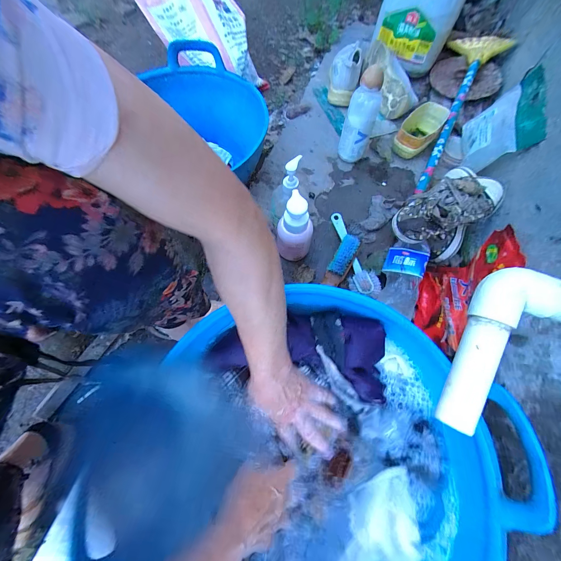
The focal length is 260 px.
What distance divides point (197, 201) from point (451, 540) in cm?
44.3

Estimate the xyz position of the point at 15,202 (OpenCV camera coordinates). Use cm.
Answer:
(-13.0, -3.8, 12.6)

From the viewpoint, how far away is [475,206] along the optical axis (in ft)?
1.585

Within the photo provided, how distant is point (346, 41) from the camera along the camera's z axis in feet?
2.657

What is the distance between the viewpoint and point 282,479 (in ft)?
1.056

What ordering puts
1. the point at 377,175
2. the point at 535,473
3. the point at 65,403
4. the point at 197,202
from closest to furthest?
the point at 197,202 < the point at 535,473 < the point at 65,403 < the point at 377,175

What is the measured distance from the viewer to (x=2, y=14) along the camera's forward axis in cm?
9.5

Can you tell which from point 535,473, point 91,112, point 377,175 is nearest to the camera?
point 91,112

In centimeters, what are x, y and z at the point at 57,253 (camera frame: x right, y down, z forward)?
(-12.1, -1.5, 13.9)

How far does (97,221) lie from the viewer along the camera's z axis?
14.9 cm

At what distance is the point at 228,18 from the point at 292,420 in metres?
1.021

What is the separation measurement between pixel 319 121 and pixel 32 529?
1.048 meters

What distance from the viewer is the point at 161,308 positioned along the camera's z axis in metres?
0.278

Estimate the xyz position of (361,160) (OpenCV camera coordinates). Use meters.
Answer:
(0.209, -0.307, 0.660)

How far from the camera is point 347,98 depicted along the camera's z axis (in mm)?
714

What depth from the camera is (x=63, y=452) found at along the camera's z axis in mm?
486

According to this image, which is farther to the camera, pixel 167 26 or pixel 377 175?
pixel 167 26

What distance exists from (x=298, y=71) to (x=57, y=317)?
1075 mm

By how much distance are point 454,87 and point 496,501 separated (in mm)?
939

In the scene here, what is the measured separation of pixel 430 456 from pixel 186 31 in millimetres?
1106

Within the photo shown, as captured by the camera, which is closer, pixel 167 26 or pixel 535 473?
pixel 535 473

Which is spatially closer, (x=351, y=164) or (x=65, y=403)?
(x=65, y=403)

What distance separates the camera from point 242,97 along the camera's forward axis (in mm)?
639
